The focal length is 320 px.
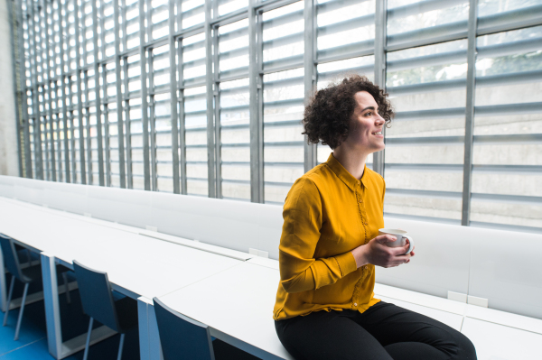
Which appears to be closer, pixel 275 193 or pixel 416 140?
pixel 416 140

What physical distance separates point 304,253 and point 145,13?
5.99m

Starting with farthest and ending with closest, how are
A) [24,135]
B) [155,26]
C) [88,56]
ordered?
[24,135] > [88,56] > [155,26]

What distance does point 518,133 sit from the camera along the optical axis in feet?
9.30

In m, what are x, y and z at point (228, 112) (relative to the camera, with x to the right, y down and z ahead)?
(-0.65, -1.03, 4.84)

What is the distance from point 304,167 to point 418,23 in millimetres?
1913

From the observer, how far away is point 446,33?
3045 mm

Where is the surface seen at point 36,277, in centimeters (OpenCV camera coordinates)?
(-213, 89, 288)

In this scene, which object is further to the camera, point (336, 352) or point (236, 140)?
point (236, 140)

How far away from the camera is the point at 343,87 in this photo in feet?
4.57

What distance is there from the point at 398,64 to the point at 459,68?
566mm

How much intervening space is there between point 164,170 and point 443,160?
456cm

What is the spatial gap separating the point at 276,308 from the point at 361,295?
373mm

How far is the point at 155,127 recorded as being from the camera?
589 centimetres

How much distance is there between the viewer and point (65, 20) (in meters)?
7.55

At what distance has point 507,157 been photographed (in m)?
2.88

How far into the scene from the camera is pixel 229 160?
4.90 m

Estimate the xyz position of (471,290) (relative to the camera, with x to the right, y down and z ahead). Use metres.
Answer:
(1.23, 0.67, 1.94)

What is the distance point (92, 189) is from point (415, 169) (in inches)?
180

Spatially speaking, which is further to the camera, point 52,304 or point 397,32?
point 397,32

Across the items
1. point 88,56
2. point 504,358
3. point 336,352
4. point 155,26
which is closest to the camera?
point 336,352

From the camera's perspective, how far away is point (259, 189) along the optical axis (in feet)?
14.8

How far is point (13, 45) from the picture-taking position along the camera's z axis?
30.9 ft
